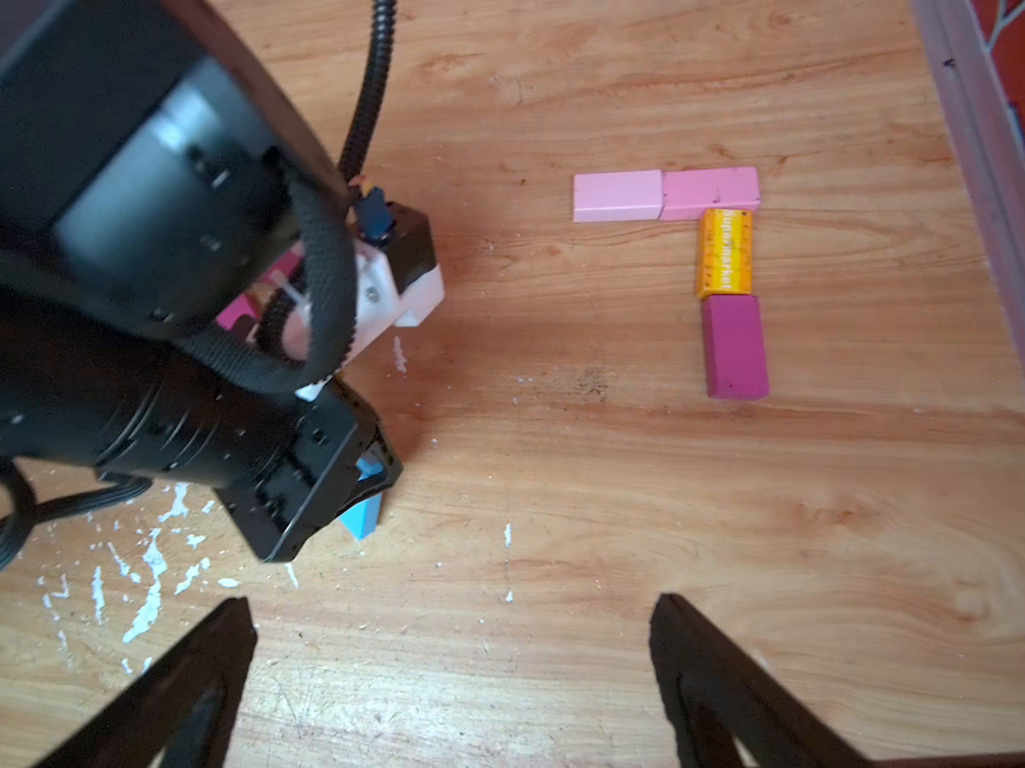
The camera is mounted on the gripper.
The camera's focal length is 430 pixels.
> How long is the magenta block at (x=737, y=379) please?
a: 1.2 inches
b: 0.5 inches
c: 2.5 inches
c
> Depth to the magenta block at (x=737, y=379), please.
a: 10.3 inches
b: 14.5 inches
a
